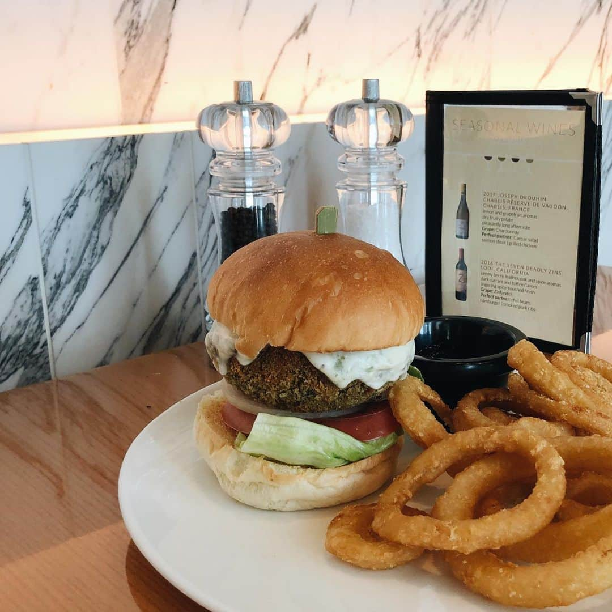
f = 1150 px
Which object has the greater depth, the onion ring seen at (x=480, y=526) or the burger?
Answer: the burger
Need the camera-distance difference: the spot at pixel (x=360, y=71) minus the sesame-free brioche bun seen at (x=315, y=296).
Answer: ~0.432 m
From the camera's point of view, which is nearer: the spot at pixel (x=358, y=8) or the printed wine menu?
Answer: the printed wine menu
